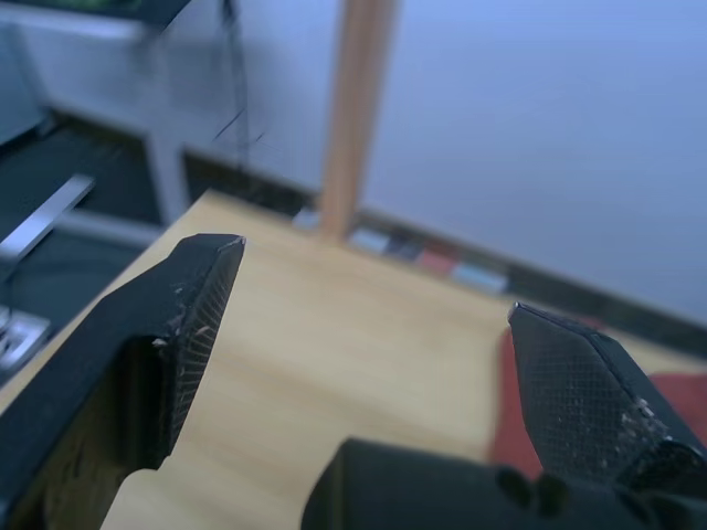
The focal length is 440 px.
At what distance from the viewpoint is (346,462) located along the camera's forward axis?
0.171 feet

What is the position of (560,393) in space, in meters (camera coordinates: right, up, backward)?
(0.039, -0.024, -0.080)

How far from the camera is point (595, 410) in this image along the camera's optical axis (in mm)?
71

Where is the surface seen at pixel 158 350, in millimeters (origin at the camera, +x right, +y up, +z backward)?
(-27, -12, -62)

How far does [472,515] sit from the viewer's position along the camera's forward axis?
46 millimetres

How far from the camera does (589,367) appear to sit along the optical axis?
7.4 centimetres

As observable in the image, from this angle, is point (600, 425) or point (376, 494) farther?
point (600, 425)

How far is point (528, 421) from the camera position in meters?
0.090

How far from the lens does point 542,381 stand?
0.087 meters

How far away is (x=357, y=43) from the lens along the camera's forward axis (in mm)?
247

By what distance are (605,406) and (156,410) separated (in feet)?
0.231

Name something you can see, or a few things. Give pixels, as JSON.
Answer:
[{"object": "red sock", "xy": [503, 387]}]

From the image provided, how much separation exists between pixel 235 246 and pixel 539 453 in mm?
73

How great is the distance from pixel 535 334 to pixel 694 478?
3.8cm

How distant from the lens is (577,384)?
7.6 centimetres
